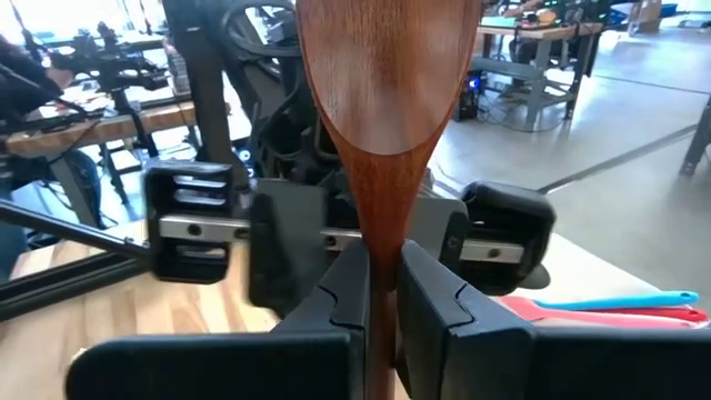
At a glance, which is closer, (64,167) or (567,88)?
(64,167)

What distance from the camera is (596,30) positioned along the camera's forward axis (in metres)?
3.036

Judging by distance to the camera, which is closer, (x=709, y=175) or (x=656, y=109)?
(x=709, y=175)

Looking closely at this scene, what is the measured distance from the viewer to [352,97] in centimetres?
8.1

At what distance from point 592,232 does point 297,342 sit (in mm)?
2353

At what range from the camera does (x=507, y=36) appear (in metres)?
3.358

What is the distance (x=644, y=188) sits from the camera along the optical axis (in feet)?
7.613

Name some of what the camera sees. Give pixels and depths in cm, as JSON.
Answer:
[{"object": "wooden spoon", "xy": [384, 77], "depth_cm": 7.9}]

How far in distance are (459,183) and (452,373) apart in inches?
101.73

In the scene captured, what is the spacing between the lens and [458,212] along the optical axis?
0.153 metres

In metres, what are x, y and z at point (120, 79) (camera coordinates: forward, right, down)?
(1.387, -0.900, -0.455)

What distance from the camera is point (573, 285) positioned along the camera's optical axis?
475 mm

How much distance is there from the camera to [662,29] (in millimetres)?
5119

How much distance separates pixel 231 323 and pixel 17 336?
0.976 feet

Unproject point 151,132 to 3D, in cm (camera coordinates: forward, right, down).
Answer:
(141.0, -79.0, -25.2)

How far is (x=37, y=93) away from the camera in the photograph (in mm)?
1398

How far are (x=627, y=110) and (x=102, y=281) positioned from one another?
4379mm

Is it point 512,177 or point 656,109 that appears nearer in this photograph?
point 512,177
